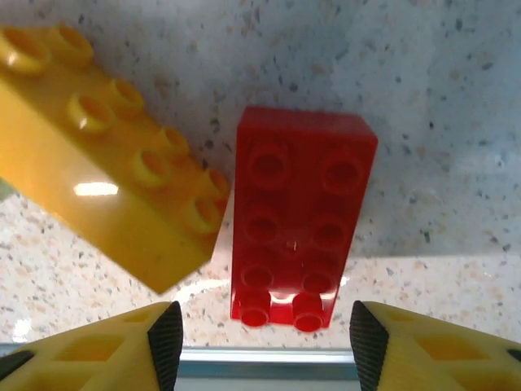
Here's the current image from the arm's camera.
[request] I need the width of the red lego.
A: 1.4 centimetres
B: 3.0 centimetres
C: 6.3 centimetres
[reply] B
